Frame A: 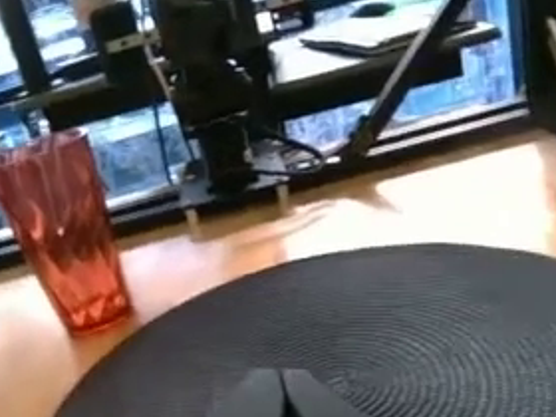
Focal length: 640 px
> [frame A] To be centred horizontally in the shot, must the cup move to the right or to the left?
right
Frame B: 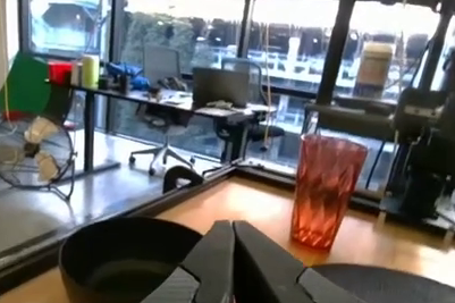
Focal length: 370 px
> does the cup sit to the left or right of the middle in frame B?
right
